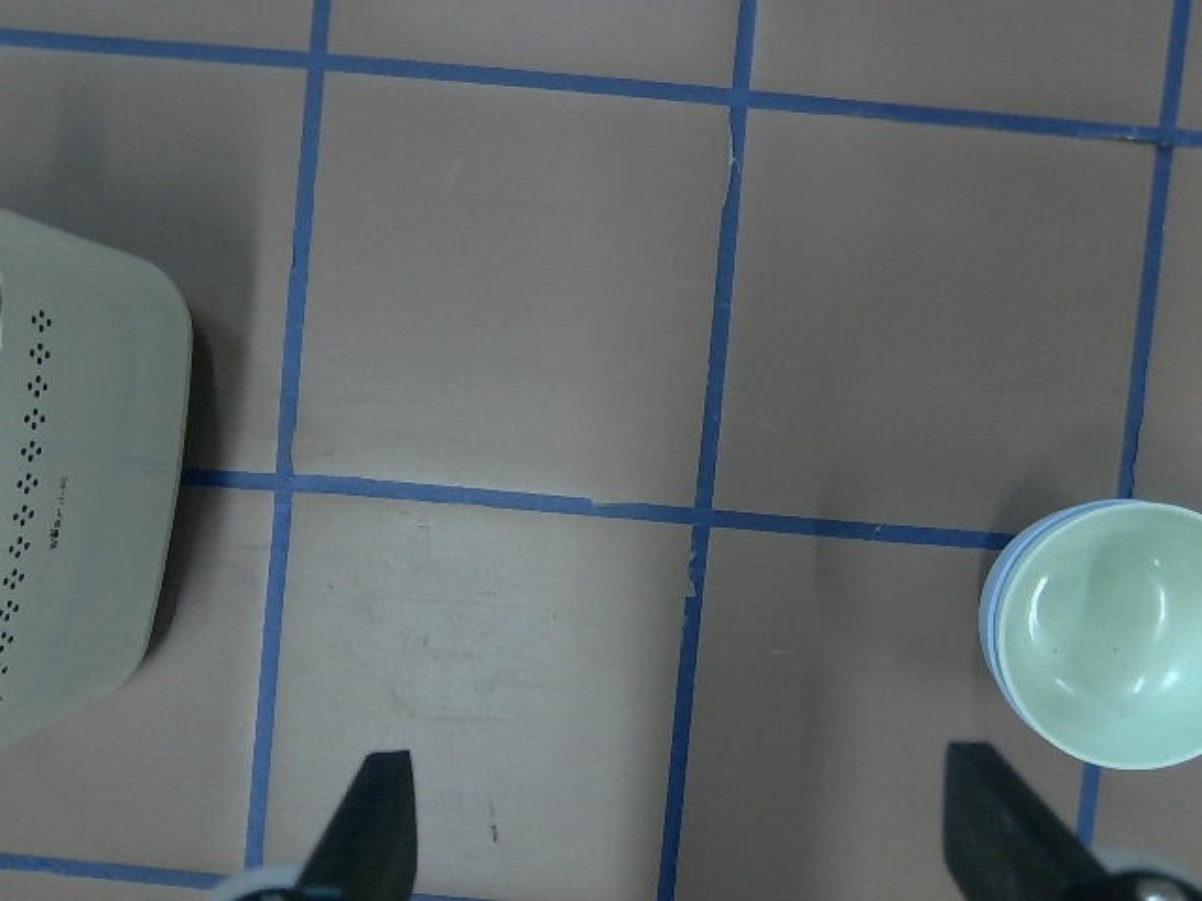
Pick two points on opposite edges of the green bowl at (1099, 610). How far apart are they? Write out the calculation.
True size ≈ 13.0 cm
Edges: (1099, 509), (1099, 764)
Size in pixels = 764 − 509 = 255 px
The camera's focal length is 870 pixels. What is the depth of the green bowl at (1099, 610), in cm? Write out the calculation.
Depth = focal length × true size / size in pixels = 870 × 13.0 / 255 = 44.4 cm
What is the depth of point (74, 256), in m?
0.38
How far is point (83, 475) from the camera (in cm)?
39.3
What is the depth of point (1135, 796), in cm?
50.7
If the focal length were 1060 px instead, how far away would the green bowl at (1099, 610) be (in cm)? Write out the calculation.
Depth = focal length × true size / size in pixels = 1060 × 13.0 / 255 = 54.0 cm
